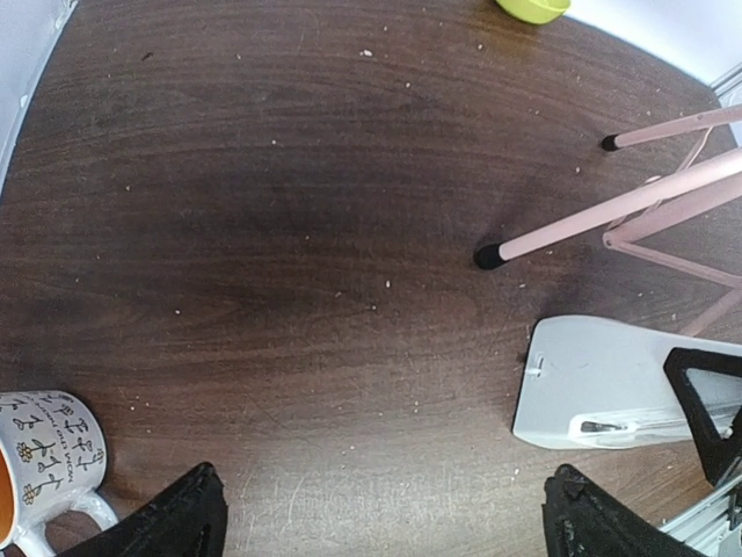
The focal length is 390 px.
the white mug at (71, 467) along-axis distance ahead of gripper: 46 mm
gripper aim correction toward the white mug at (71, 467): left 194 mm and down 84 mm
